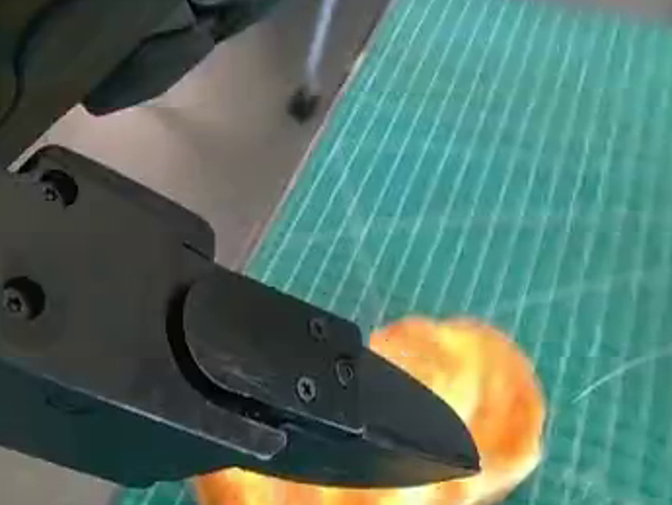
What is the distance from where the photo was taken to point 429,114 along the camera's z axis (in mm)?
369

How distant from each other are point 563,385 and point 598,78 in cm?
17.1

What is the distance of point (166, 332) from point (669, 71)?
37.4cm

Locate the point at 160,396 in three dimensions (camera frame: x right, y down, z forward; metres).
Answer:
(-0.018, 0.014, 0.077)

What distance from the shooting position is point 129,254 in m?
0.079

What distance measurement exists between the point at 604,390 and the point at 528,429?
0.181ft

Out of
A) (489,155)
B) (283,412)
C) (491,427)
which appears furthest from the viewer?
(489,155)

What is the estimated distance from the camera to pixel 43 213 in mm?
72

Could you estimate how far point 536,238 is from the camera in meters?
0.329

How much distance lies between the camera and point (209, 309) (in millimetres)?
84

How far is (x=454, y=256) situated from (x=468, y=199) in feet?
0.103

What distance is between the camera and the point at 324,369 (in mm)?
96

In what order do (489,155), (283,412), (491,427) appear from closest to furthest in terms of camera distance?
1. (283,412)
2. (491,427)
3. (489,155)

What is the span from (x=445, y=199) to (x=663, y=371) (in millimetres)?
105

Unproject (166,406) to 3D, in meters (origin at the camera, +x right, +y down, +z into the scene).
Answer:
(-0.017, 0.016, 0.078)

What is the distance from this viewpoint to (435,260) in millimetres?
321

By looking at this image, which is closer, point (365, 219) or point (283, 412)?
point (283, 412)

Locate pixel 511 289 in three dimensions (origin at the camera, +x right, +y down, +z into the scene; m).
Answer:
(0.068, 0.014, 0.313)

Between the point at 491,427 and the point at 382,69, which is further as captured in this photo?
the point at 382,69

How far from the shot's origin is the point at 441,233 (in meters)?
0.329

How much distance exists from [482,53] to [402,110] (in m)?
0.060

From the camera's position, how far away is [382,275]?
31.6 cm
